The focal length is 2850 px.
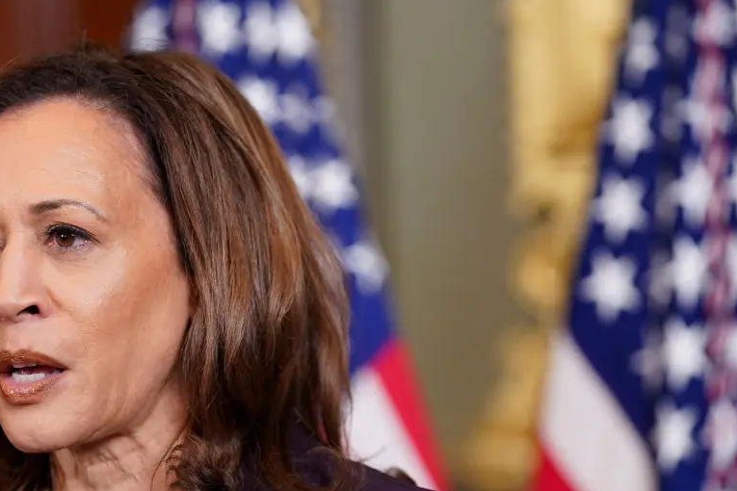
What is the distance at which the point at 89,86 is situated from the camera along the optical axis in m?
3.80

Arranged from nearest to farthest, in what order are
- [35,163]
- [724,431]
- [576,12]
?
[35,163]
[724,431]
[576,12]

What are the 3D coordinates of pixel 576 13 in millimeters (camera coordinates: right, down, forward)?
(590, -656, 8079)

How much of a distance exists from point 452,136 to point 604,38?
0.83m

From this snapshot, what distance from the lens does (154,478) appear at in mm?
3826

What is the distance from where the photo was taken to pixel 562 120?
8269mm

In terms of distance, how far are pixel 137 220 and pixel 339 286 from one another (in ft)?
2.34

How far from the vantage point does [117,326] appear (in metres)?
3.60

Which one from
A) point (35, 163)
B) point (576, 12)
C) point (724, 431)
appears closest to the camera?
point (35, 163)

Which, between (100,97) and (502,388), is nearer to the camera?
(100,97)

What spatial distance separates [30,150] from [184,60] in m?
0.42

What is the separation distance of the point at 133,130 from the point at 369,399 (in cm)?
245

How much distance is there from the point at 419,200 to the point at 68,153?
5237 mm

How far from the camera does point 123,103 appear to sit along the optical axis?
377 centimetres

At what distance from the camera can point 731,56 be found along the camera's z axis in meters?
5.88

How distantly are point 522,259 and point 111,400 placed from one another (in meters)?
5.03

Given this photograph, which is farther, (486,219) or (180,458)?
(486,219)

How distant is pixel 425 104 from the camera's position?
8829mm

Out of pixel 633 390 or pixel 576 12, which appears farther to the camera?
pixel 576 12

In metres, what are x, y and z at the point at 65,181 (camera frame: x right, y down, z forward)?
(-0.38, -0.08, 3.58)

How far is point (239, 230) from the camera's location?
3767 mm

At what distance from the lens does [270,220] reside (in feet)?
12.7

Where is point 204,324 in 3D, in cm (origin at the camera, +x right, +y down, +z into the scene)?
(-21, 10, 373)
